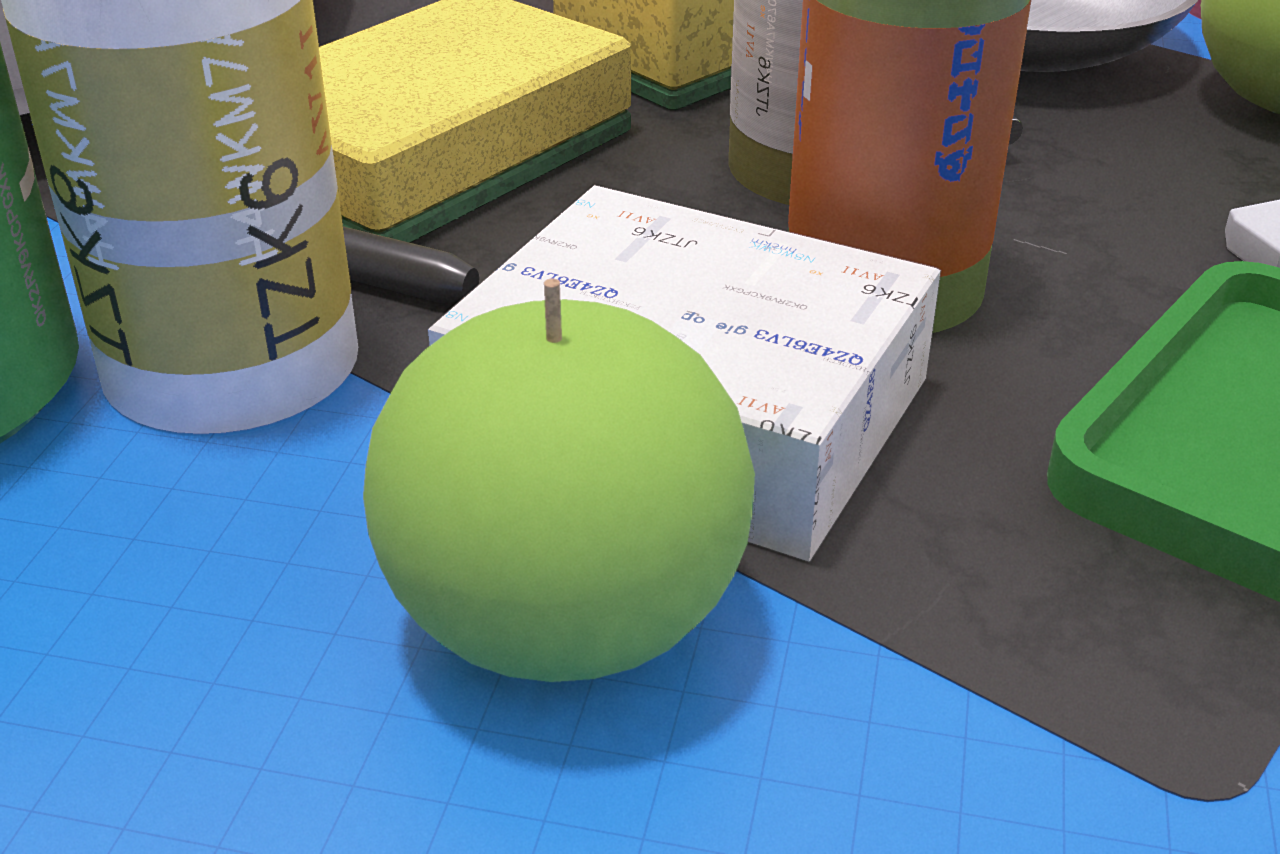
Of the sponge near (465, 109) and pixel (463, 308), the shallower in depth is pixel (463, 308).
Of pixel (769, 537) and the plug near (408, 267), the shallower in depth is pixel (769, 537).
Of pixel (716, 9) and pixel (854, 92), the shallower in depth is pixel (854, 92).
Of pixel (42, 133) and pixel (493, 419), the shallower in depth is pixel (493, 419).
